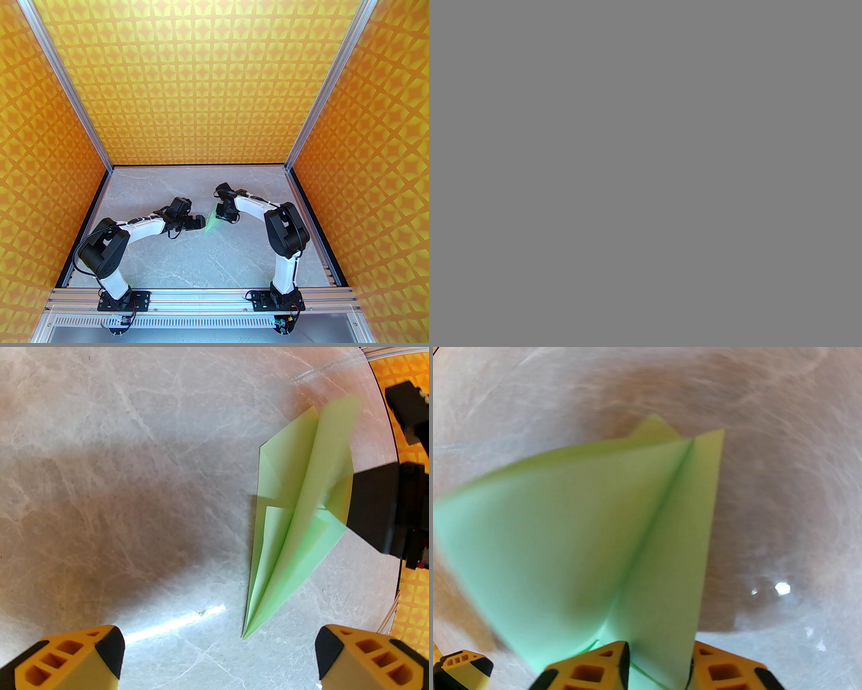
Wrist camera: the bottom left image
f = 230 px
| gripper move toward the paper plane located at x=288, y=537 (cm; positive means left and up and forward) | (-6.4, +0.2, +7.5) |
